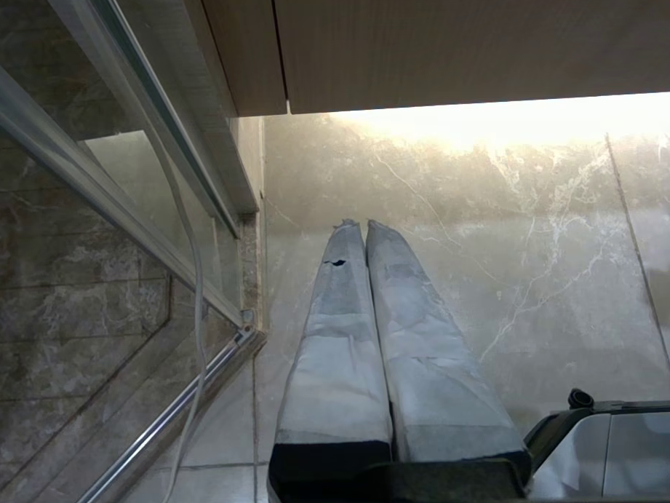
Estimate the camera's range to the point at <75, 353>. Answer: 25.3 inches.
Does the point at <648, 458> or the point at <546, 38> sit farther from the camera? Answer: The point at <546, 38>.
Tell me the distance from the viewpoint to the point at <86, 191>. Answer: 9.3 inches.
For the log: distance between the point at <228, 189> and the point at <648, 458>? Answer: 21.0 inches.
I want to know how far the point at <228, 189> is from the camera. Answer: 24.3 inches.
